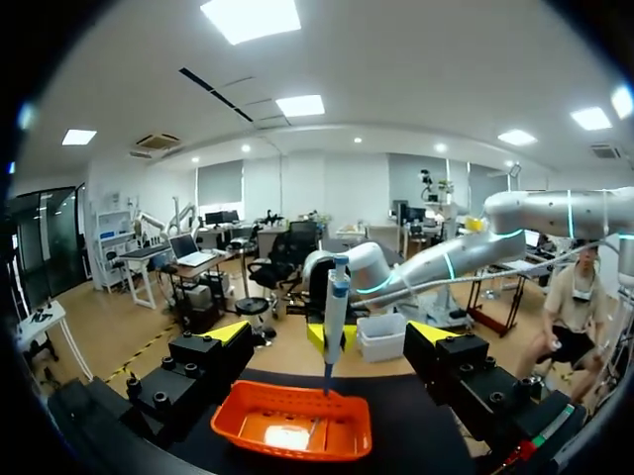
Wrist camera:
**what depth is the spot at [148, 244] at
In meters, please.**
3.48

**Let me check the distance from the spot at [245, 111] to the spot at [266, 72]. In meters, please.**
1.05

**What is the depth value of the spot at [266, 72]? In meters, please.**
1.50

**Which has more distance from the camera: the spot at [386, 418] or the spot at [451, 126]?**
spot at [451, 126]

